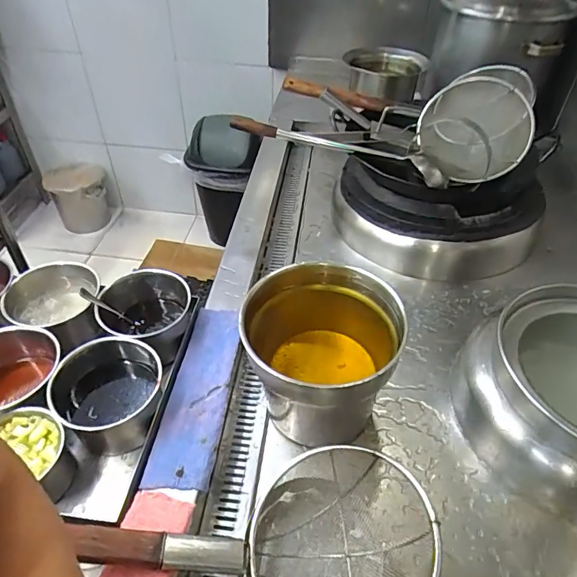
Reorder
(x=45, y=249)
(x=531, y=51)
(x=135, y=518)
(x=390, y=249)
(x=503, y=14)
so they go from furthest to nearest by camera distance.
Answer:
(x=45, y=249), (x=503, y=14), (x=531, y=51), (x=390, y=249), (x=135, y=518)

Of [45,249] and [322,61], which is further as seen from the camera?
[45,249]

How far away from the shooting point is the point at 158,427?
2.243ft

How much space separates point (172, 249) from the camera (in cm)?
215.7

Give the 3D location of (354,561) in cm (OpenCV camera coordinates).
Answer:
(8.6, 35.6, 58.5)

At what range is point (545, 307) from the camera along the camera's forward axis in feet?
2.63

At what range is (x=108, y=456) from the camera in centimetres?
67.0

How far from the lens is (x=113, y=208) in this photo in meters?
2.23

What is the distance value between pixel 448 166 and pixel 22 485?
109.2 centimetres

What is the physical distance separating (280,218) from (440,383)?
59.4 centimetres

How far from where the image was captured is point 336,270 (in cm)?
72.7

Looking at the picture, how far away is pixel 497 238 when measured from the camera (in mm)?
1017

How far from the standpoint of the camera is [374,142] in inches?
42.60

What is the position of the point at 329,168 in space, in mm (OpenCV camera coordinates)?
(125, -363, 1356)

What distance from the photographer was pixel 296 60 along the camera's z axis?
69.96 inches

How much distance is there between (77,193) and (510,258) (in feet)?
5.86

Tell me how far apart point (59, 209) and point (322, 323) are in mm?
1833

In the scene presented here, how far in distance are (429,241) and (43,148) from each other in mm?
1808

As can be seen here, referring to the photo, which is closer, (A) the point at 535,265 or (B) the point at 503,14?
(A) the point at 535,265

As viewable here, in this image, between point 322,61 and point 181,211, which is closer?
point 322,61

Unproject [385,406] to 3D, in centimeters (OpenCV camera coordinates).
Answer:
(16.9, 20.4, 78.1)

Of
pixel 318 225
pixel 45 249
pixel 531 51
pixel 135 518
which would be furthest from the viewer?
pixel 45 249

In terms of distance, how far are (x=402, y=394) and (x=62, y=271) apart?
2.138 ft
